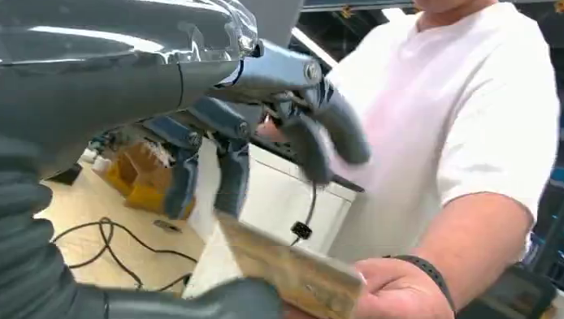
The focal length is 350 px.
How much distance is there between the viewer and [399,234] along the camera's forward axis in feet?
1.899

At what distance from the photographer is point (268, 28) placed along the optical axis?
0.468 m

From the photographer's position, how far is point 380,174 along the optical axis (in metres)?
0.591

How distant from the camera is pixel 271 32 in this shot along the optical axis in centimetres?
46.1

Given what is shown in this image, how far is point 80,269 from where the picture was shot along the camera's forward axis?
0.454 metres

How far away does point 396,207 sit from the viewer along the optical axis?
57.6cm
